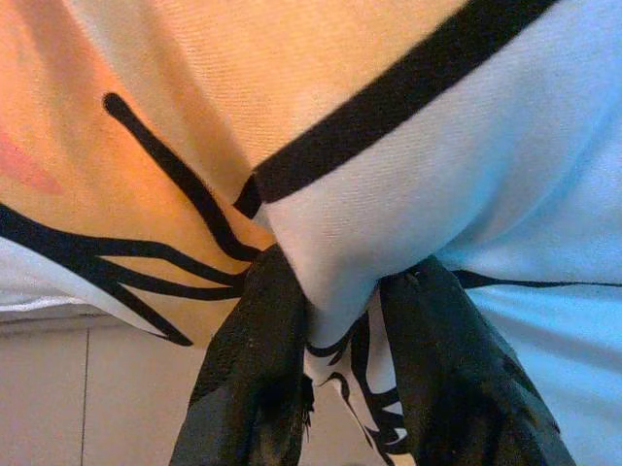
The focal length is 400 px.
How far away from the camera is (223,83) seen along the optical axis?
0.198ft

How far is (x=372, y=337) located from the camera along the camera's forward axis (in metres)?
0.099

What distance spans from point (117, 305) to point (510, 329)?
0.110 meters

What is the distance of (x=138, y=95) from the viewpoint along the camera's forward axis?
0.236ft

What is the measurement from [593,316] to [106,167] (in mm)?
124

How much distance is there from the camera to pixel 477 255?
87 millimetres

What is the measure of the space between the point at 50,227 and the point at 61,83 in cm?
3.7

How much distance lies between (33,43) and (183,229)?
48 mm

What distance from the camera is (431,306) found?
69 millimetres

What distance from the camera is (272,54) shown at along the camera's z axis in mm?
57

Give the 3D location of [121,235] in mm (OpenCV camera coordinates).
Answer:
(-49, 0, 100)

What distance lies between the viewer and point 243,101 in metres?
0.060

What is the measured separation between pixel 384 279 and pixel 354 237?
0.072ft

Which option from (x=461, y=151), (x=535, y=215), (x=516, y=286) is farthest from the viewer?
(x=516, y=286)

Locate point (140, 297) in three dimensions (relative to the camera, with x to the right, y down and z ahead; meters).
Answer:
(-0.050, 0.018, 0.113)

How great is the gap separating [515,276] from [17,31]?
117 mm

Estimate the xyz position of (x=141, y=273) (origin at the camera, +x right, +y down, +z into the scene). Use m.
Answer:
(-0.047, 0.011, 0.107)

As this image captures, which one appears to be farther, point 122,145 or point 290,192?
point 122,145

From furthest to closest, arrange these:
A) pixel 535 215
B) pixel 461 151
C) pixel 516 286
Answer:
pixel 516 286, pixel 535 215, pixel 461 151

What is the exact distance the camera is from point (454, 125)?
5.6 centimetres

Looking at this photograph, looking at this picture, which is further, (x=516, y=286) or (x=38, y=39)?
(x=516, y=286)

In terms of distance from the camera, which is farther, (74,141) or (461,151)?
(74,141)

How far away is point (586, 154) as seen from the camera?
67 millimetres
